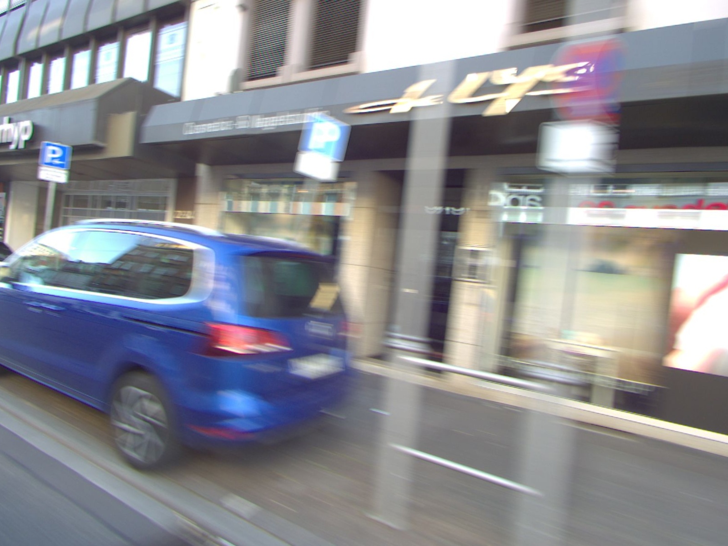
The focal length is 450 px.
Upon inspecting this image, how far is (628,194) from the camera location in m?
5.81

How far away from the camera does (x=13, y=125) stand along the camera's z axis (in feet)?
29.9

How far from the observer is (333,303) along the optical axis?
144 inches

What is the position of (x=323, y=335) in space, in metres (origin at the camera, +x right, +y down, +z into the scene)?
(-0.32, 0.46, 3.39)

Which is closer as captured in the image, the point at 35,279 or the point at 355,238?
the point at 35,279

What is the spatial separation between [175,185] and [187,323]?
737cm

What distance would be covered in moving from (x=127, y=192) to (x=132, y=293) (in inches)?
433

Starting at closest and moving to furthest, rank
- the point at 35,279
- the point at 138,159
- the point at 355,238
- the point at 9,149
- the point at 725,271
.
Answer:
the point at 35,279 → the point at 725,271 → the point at 355,238 → the point at 138,159 → the point at 9,149

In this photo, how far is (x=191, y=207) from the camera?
909cm

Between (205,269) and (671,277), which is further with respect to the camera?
(671,277)

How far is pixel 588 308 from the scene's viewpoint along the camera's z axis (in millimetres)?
5891

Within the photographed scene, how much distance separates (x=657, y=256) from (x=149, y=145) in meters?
7.72

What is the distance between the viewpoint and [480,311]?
605cm

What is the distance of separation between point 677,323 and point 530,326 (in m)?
1.68

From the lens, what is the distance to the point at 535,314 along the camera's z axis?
6.27 metres

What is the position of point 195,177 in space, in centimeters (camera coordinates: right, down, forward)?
(-345, -187, 904)

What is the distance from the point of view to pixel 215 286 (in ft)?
9.60

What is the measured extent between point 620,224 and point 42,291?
19.6 ft

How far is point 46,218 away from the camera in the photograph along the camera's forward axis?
45.8 feet

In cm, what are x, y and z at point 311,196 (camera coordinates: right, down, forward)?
(-97, -134, 824)

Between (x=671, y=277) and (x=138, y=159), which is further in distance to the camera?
(x=138, y=159)

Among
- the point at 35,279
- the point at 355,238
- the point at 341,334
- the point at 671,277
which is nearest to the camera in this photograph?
the point at 341,334

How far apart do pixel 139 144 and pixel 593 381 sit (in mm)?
7934
